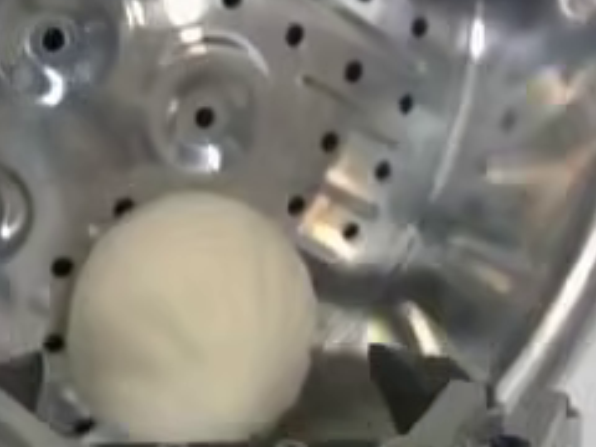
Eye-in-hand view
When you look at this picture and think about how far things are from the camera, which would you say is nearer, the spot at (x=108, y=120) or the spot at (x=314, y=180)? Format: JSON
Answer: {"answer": "spot at (x=108, y=120)"}
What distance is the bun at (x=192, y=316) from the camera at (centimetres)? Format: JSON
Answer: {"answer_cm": 23.8}
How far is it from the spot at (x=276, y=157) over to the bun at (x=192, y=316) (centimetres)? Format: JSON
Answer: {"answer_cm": 5.7}
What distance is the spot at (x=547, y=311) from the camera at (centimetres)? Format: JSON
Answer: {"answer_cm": 26.8}
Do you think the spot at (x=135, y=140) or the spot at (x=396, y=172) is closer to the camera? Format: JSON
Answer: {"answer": "spot at (x=135, y=140)"}
